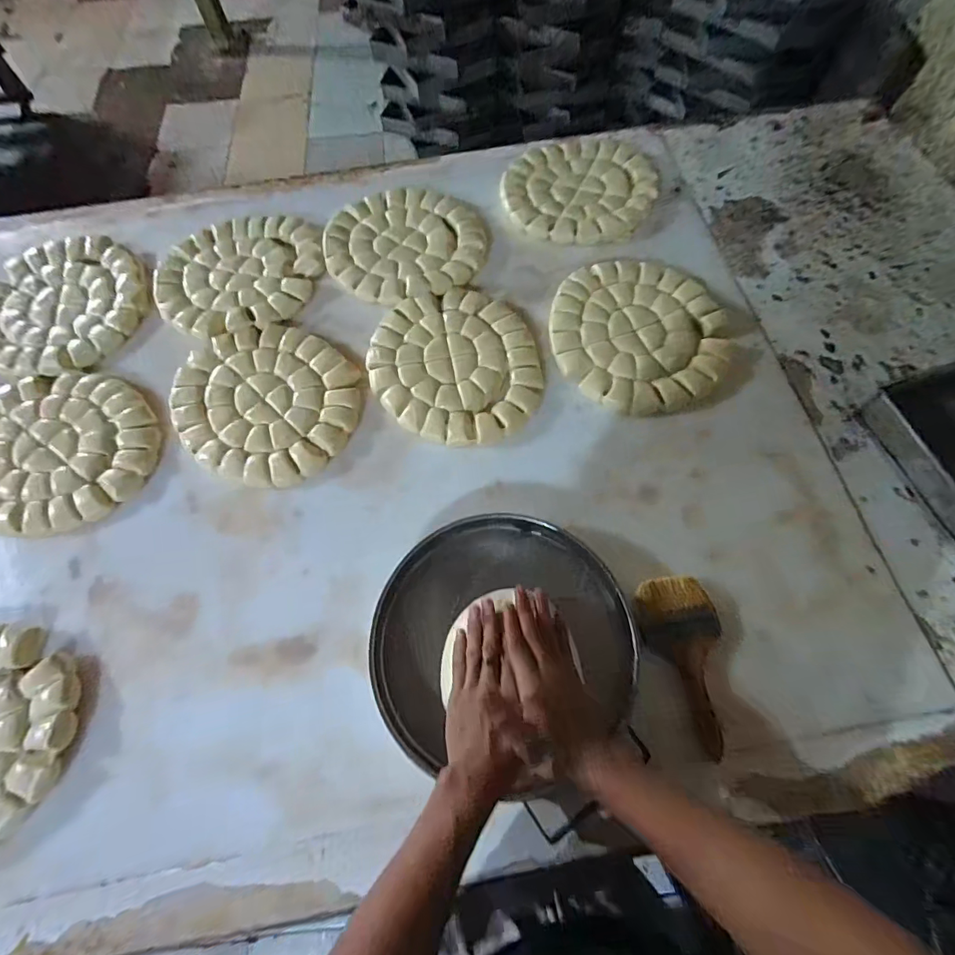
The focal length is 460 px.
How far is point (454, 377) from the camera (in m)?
0.745
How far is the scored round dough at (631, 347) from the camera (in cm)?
76.3
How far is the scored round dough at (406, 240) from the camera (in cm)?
85.2
